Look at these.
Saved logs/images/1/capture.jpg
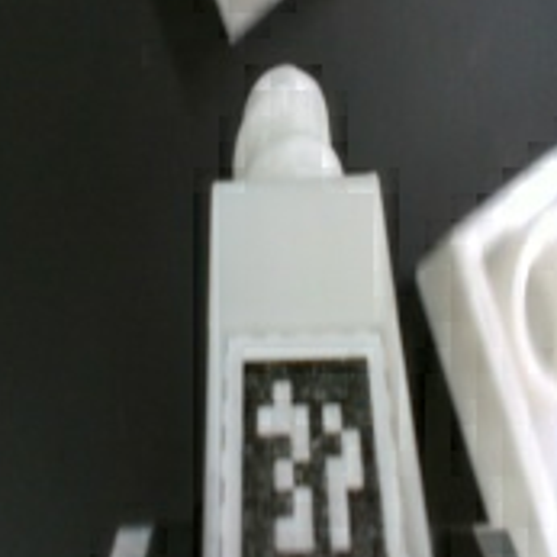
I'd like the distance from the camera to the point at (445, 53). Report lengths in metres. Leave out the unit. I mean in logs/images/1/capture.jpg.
0.181
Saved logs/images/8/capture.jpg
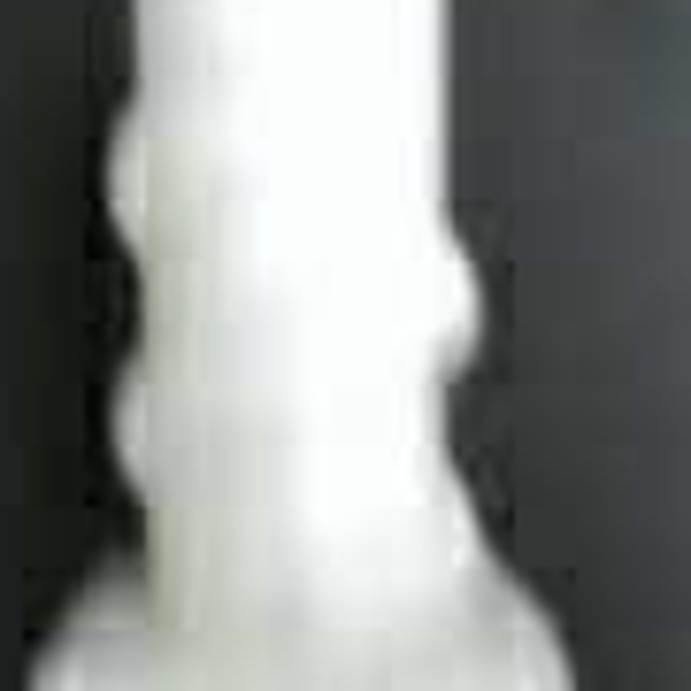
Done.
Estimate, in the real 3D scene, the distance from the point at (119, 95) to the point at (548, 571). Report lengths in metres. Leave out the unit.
0.040
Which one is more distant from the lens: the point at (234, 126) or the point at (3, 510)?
point at (3, 510)
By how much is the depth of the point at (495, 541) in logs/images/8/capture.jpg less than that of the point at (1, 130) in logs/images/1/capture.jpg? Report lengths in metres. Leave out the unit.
0.074
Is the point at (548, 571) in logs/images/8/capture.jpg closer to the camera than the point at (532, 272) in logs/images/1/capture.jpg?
Yes
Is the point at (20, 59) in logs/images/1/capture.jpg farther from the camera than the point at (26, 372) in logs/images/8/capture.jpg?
Yes
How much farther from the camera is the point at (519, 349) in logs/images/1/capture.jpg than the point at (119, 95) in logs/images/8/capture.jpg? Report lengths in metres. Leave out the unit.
0.073
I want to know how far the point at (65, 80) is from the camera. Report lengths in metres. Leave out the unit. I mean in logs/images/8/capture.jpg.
0.093
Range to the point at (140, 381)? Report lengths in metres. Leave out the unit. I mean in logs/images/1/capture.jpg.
0.165
